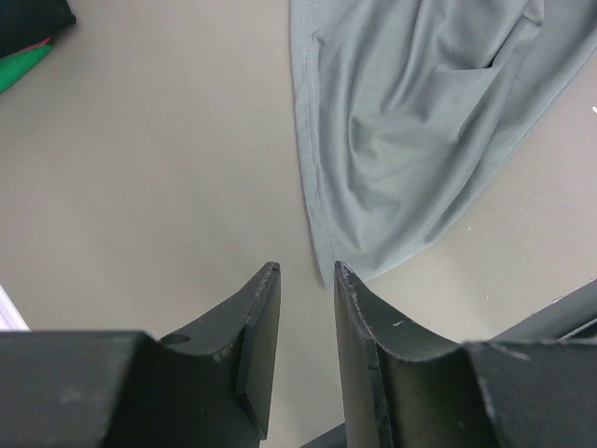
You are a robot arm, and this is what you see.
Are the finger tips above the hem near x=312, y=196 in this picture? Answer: no
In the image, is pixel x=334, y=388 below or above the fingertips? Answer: below
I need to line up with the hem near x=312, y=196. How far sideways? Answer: right: 6 millimeters
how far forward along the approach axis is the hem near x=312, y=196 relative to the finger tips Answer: 144 millimeters
